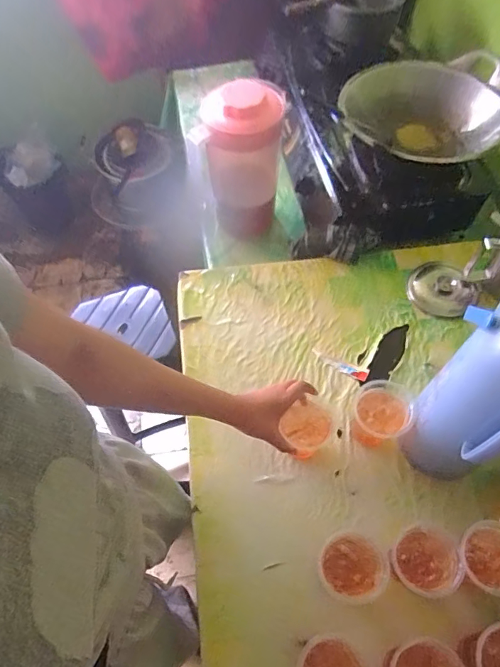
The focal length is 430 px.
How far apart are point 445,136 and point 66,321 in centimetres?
93.6

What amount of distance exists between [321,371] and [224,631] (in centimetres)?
45.1

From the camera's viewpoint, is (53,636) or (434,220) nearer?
(53,636)

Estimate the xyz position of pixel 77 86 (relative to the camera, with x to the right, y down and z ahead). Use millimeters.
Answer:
(-632, -877, 1750)

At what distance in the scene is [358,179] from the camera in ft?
3.370

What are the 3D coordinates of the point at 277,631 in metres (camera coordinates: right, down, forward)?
(0.038, 0.415, 0.545)

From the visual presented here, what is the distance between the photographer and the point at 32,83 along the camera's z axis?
5.821 feet

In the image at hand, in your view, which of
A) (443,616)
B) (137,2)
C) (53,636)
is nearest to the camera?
(53,636)

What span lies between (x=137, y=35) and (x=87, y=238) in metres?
0.754

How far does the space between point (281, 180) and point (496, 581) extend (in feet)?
3.212

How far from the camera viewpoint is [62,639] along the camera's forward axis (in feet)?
0.693

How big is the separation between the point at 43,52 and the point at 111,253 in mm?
708

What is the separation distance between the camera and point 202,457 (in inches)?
26.98

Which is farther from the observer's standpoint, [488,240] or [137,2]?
[137,2]

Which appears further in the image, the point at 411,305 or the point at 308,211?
the point at 308,211

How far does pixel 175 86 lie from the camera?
4.824 ft

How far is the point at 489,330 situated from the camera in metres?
0.476

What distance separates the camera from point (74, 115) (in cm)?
187.2

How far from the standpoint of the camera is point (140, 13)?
5.179 ft

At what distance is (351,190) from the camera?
3.349 ft

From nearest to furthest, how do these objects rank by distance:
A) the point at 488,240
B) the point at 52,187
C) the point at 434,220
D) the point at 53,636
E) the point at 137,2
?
1. the point at 53,636
2. the point at 488,240
3. the point at 434,220
4. the point at 137,2
5. the point at 52,187

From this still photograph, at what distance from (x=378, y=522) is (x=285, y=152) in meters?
0.942

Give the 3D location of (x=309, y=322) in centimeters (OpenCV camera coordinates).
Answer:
(11.3, -1.4, 84.5)
